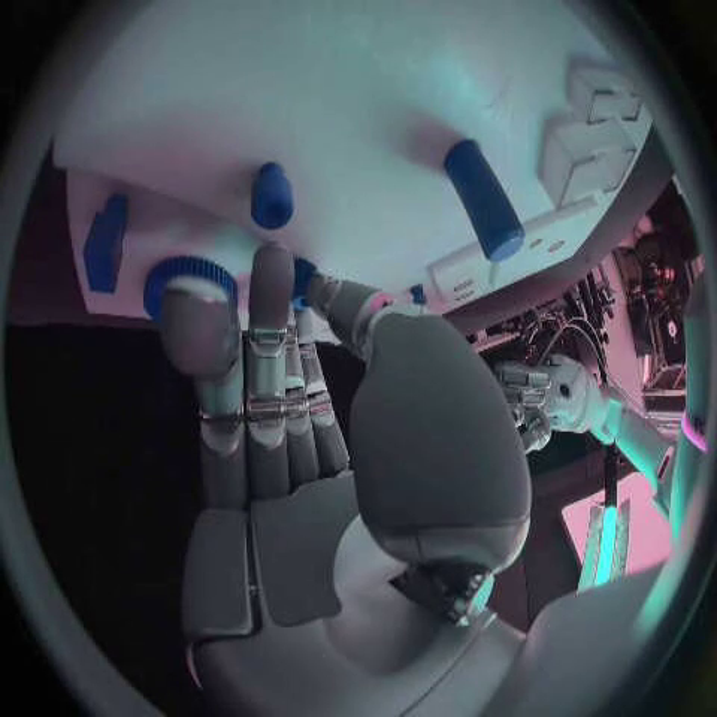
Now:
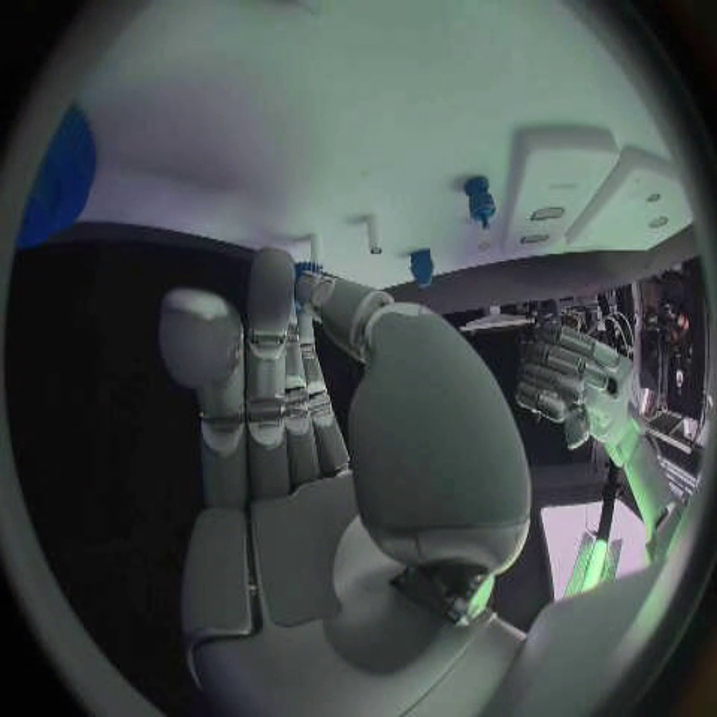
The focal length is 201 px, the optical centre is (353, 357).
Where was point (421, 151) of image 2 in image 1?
[384, 287]
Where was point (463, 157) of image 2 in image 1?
[404, 282]
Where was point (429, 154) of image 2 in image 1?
[388, 286]
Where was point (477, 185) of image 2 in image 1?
[415, 289]
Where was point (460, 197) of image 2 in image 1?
[410, 294]
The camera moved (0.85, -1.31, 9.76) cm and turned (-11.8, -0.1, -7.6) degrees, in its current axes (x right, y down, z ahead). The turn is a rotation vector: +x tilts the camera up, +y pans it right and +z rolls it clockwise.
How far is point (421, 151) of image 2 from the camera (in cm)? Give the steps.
Match in image 1: (384, 287)
Lens distortion: too large to triangulate
Depth ≈ 6.3 cm
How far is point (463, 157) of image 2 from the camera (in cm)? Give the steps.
Match in image 1: (404, 282)
Lens distortion: too large to triangulate
Depth ≈ 6.3 cm
